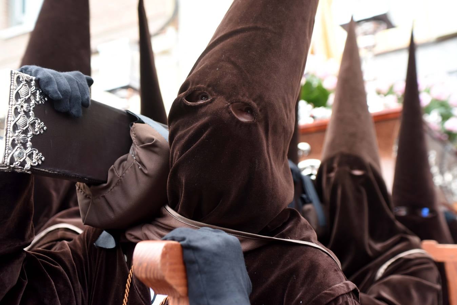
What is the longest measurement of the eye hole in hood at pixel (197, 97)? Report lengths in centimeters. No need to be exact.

4 centimeters

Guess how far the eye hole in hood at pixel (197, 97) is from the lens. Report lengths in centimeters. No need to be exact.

117 centimeters

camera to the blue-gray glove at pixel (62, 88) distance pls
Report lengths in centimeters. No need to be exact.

113 centimeters

